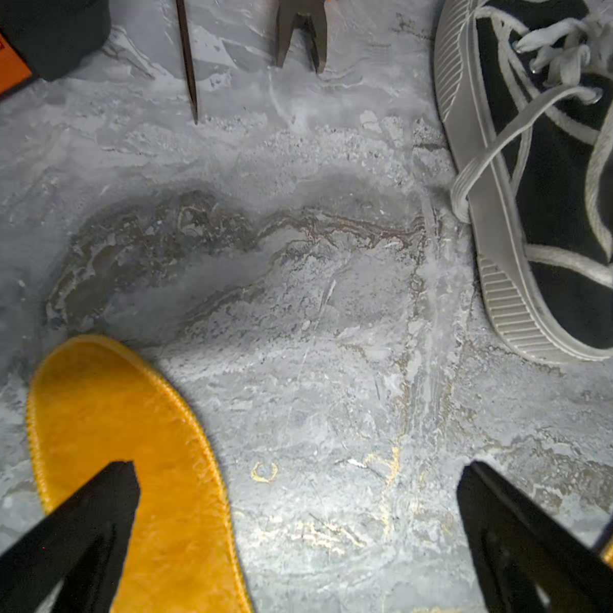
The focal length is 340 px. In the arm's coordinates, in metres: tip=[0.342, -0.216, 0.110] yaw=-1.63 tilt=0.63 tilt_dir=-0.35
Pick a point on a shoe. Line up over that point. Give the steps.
Shoe: pixel (570, 160)
Going straight down, the gripper lands at: (263, 413)
Gap right in the picture ~ 0.153 m
Gap up in the picture ~ 0.122 m
Picture right, in the arm's axes = (cos(yaw), sin(yaw)) = (cos(-1.63), sin(-1.63)) = (-0.059, -0.998)
Picture up, in the arm's axes = (-sin(yaw), cos(yaw)) = (0.998, -0.059)
Move = gap right * picture right + gap up * picture up = 0.153 * (-0.059, -0.998) + 0.122 * (0.998, -0.059) = (0.113, -0.160) m
Goal = tip + move = (0.342, -0.216) + (0.113, -0.160) = (0.455, -0.376) m
Length of the move = sqrt(0.113**2 + (-0.160)**2) = 0.196 m
Lined up before the move (within 0.02 m)? 0.196 >= 0.02, so no
